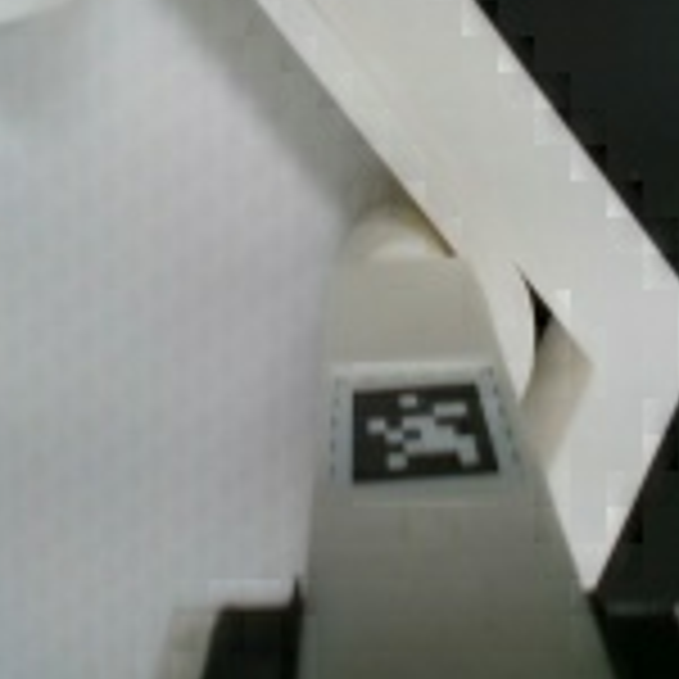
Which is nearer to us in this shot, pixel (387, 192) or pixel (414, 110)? pixel (414, 110)
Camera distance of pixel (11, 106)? 17.7 centimetres
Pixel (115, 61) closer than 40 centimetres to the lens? yes
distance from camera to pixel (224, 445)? 19.2 centimetres
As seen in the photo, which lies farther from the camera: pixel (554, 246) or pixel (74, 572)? pixel (74, 572)
